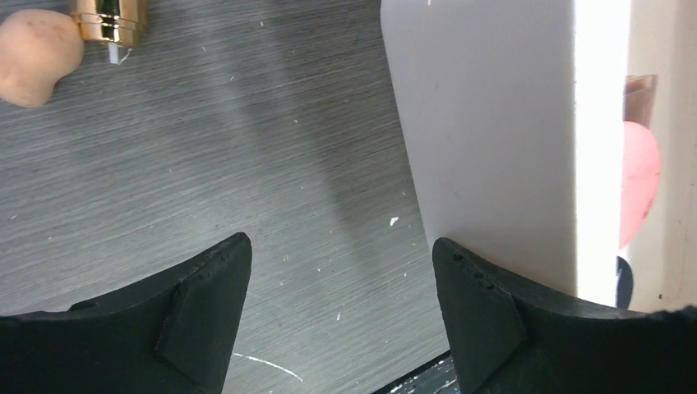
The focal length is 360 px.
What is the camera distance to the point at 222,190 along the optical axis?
0.26 metres

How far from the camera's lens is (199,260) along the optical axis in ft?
0.36

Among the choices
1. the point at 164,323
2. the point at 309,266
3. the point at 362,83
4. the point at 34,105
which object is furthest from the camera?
the point at 309,266

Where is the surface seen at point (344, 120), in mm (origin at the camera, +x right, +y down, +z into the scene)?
(-3, -64, 287)

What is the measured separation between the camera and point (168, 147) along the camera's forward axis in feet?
0.79

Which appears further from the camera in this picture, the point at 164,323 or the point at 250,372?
the point at 250,372

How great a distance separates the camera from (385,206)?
0.33m

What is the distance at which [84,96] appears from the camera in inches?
8.41

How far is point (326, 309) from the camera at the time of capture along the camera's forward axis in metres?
0.33

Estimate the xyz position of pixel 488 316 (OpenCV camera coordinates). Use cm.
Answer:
(3.6, 3.0, 9.1)

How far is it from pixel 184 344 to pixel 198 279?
0.054 ft

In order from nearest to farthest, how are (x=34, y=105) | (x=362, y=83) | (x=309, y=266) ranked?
1. (x=34, y=105)
2. (x=362, y=83)
3. (x=309, y=266)

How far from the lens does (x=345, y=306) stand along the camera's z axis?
1.113 feet

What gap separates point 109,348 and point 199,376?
4.2cm

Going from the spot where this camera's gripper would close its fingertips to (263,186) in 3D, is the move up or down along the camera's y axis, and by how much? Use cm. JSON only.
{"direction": "up", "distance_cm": 2.8}

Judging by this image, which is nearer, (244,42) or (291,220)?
(244,42)

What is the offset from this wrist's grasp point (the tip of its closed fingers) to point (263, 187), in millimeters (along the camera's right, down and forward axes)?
(-63, -27, 125)

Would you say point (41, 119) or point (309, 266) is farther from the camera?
point (309, 266)

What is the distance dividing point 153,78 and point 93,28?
0.04 metres

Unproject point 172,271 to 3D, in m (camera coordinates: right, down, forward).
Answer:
(-0.050, 0.020, 0.099)

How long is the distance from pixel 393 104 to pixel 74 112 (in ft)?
0.74

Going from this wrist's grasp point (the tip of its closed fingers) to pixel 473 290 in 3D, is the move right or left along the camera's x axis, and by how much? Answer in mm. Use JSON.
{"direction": "right", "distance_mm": 38}

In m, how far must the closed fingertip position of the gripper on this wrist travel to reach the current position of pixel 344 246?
0.17

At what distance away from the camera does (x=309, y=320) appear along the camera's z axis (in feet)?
1.07

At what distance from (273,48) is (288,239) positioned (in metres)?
0.15

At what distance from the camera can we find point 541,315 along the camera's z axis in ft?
0.22

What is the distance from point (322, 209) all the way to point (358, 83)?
4.23 inches
